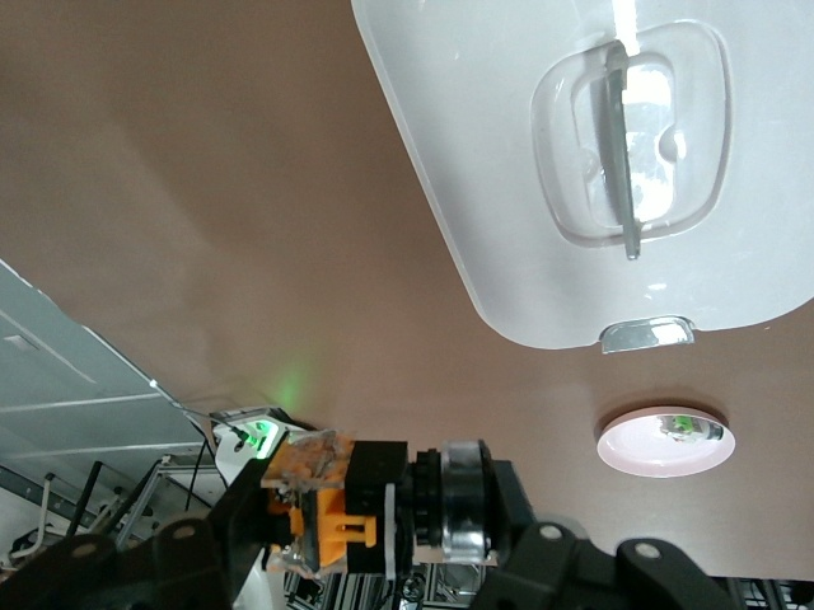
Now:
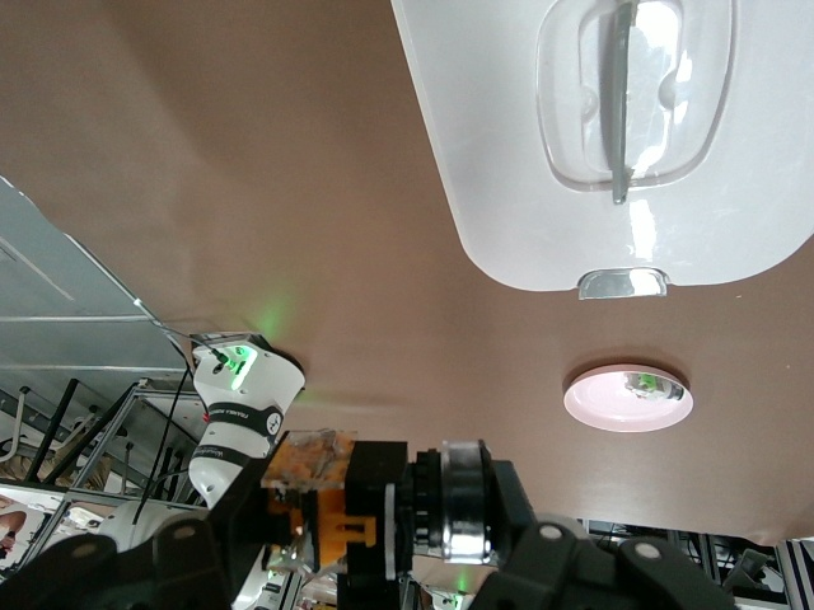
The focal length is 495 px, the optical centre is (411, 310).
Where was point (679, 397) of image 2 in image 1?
[719, 436]
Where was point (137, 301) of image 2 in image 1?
[155, 384]
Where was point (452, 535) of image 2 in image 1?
moved
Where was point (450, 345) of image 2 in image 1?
[473, 402]
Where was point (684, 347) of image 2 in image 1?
[717, 384]
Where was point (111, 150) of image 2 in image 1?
[123, 243]
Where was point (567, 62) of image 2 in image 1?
[563, 128]
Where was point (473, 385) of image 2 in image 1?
[501, 441]
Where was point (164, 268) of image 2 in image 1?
[180, 351]
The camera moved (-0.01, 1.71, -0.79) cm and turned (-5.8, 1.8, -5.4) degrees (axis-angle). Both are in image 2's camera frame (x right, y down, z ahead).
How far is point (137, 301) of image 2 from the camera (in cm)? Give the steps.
Match in image 1: (155, 384)
Lens distortion: small
Without the rotation = (155, 384) rotated by (5.8, -1.8, 5.4) degrees = (133, 309)
Parallax in y = 309 - 301 = 8 px, too small to triangulate
Estimated depth ≈ 84.6 cm
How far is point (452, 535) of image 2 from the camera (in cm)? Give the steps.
Match in image 1: it moved, so can't triangulate
Estimated depth ≈ 13.0 cm
